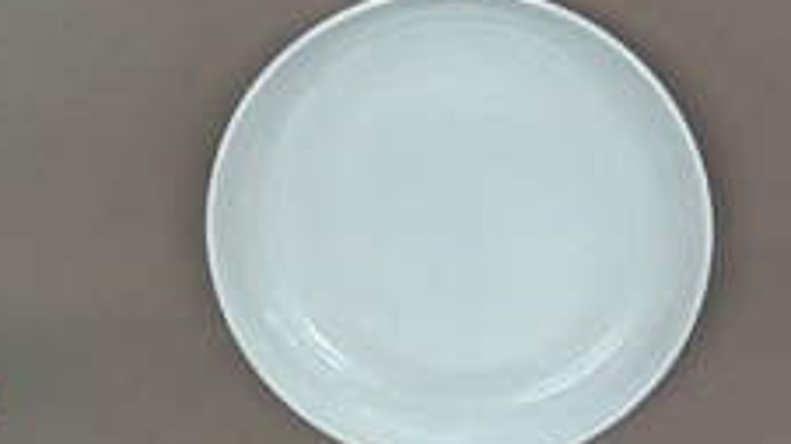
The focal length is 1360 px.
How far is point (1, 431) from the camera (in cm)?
58.2
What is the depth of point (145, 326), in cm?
57.1
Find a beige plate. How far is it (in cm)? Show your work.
Location: (460, 228)
Opposite edges: (204, 228), (712, 228)
Size in pixels = 712 - 204 = 508 px
True size ≈ 19.9 cm
Distance from the camera = focal length · true size / size in pixels = 1360 · 19.9 / 508 = 53.3 cm
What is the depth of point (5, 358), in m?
0.575
